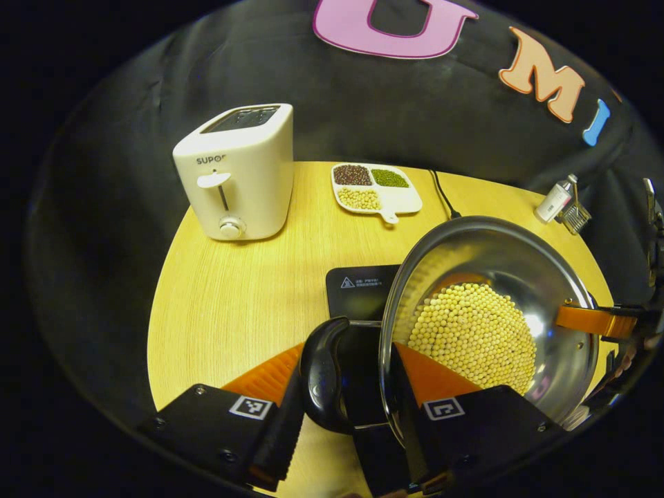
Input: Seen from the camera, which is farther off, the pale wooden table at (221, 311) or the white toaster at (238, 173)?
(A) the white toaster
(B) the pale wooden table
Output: B
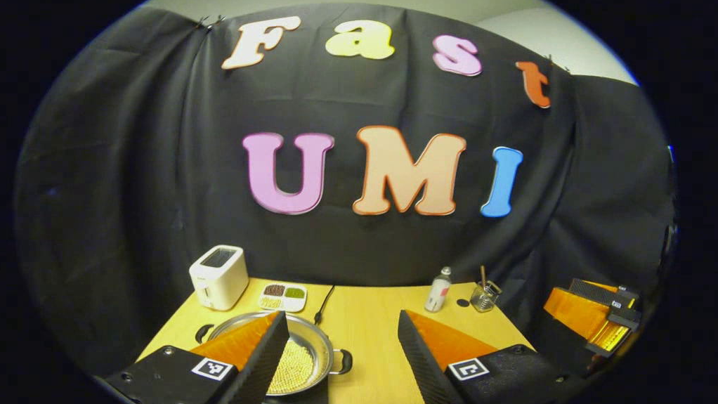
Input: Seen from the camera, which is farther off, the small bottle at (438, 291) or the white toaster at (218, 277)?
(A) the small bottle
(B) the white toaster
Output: A
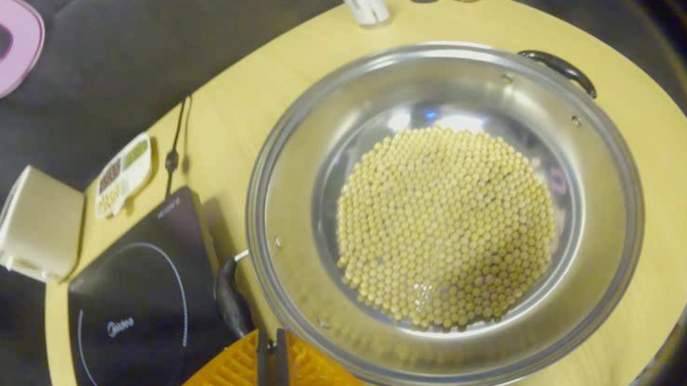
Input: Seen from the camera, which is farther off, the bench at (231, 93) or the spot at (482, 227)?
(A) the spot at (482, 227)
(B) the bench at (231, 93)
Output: B
